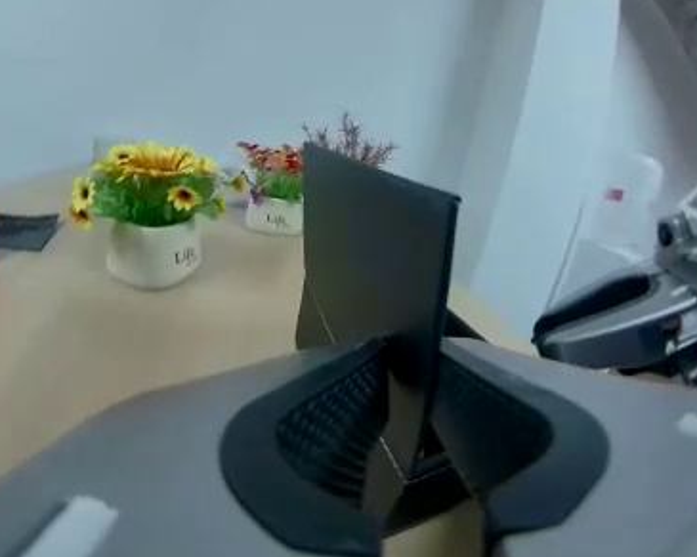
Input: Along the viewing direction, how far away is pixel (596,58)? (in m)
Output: 0.663 meters
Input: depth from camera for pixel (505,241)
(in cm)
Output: 94.4 centimeters
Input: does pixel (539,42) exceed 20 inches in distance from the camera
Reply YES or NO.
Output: YES
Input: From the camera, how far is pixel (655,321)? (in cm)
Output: 10.7 centimeters
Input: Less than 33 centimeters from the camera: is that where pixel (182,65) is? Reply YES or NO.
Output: NO
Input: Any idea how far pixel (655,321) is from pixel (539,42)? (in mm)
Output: 1075 millimeters
